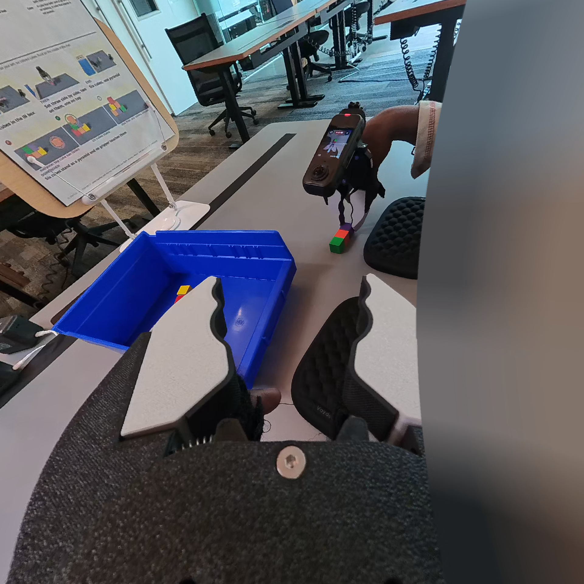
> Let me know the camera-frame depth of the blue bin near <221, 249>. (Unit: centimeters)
about 42.1 cm
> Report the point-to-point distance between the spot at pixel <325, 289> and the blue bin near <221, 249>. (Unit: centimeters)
about 19.1 cm
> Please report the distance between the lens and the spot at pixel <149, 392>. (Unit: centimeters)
about 6.8 cm
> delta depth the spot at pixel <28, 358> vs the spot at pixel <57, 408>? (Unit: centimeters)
about 7.5 cm
